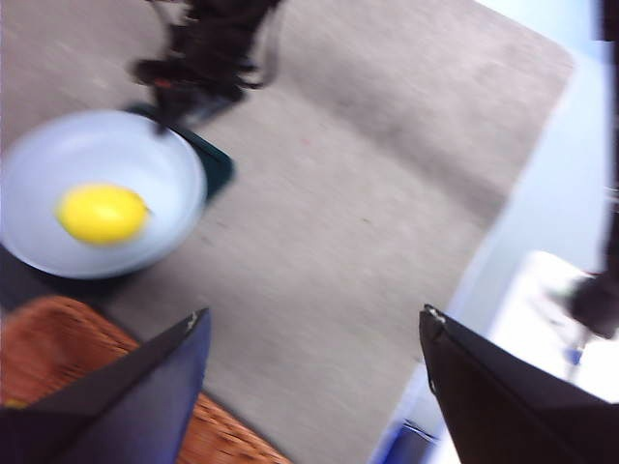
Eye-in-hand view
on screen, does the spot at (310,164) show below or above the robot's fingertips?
above

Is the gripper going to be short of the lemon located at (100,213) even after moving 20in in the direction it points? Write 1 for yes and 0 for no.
0

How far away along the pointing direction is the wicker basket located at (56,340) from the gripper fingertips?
~0.205m

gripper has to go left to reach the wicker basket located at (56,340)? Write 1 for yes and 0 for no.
1

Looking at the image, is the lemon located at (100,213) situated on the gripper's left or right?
left

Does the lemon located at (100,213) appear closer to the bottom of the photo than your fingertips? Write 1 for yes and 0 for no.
0

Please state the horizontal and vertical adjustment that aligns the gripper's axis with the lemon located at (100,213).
0.206m left; 0.058m down

